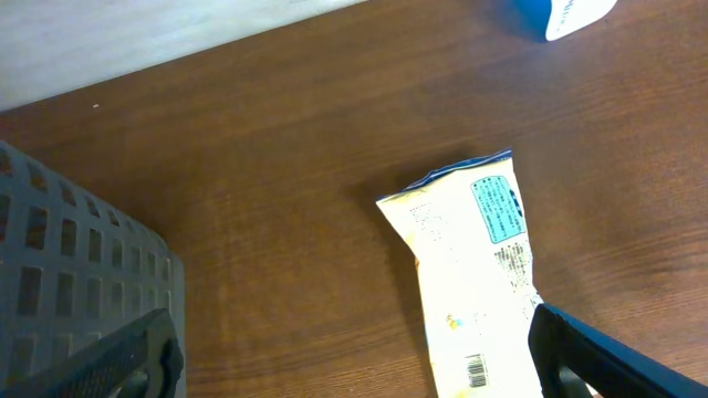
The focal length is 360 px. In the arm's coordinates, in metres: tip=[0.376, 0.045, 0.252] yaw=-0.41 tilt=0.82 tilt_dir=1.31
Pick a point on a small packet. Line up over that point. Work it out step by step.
Small packet: at (456, 213)
Going straight down, the gripper lands at: (397, 331)
Gap right in the picture ≈ 0.058 m
Gap up in the picture ≈ 0.100 m
Picture right, in the arm's axes = (cos(yaw), sin(yaw)) = (cos(-0.41), sin(-0.41)) = (0.917, -0.399)
Picture up, in the arm's axes = (-sin(yaw), cos(yaw)) = (0.399, 0.917)
Move = gap right × picture right + gap up × picture up = 0.058 × (0.917, -0.399) + 0.100 × (0.399, 0.917) = (0.093, 0.069) m
New position = tip + move = (0.376, 0.045) + (0.093, 0.069) = (0.469, 0.114) m
Distance to move = √(0.093² + 0.069²) = 0.116 m
Lined up already (within 0.02 m)? 0.116 ≥ 0.02, so no
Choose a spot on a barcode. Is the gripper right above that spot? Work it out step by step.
Barcode: at (476, 365)
Going straight down, the gripper lands at: (397, 331)
Gap right in the picture ≈ 0.068 m
Gap up in the picture ≈ -0.027 m
Picture right, in the arm's axes = (cos(yaw), sin(yaw)) = (cos(-0.41), sin(-0.41)) = (0.917, -0.399)
Picture up, in the arm's axes = (-sin(yaw), cos(yaw)) = (0.399, 0.917)
Move = gap right × picture right + gap up × picture up = 0.068 × (0.917, -0.399) + (-0.027) × (0.399, 0.917) = (0.052, -0.052) m
New position = tip + move = (0.376, 0.045) + (0.052, -0.052) = (0.428, -0.007) m
Distance to move = √(0.052² + (-0.052)²) = 0.074 m
Lined up (within 0.02 m)? 0.074 ≥ 0.02, so no
